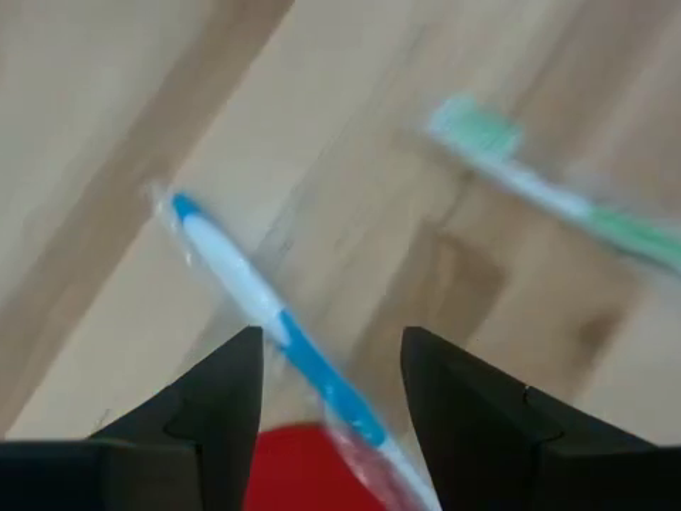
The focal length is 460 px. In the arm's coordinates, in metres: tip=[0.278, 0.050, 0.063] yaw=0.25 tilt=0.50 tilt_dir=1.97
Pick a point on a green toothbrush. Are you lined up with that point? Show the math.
Green toothbrush: at (480, 135)
Spot straight below the gripper: (339, 334)
Error right in the picture: about 0.056 m
Error up in the picture: about 0.077 m
Picture right, in the arm's axes = (cos(yaw), sin(yaw)) = (cos(0.25), sin(0.25)) = (0.969, 0.247)
Picture up, in the arm's axes = (-sin(yaw), cos(yaw)) = (-0.247, 0.969)
Move = error right * picture right + error up * picture up = 0.056 * (0.969, 0.247) + 0.077 * (-0.247, 0.969) = (0.035, 0.088) m
New position = tip + move = (0.278, 0.050) + (0.035, 0.088) = (0.313, 0.138) m
Length of the move = sqrt(0.035^2 + 0.088^2) = 0.095 m
Lined up (within 0.02 m)? 0.095 >= 0.02, so no
